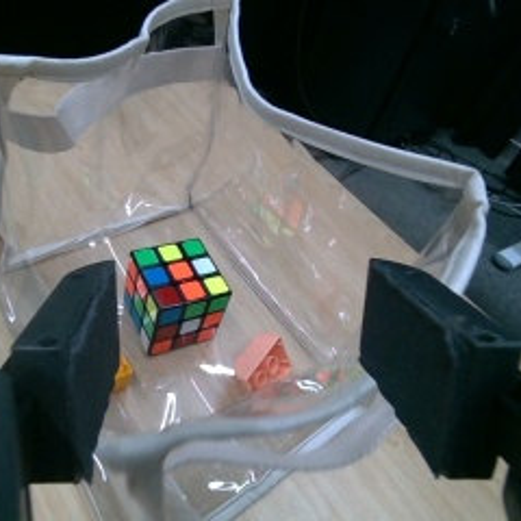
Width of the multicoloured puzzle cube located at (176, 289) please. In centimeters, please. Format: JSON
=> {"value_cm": 7.5}
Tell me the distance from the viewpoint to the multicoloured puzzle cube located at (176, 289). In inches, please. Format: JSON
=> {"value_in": 12.5}
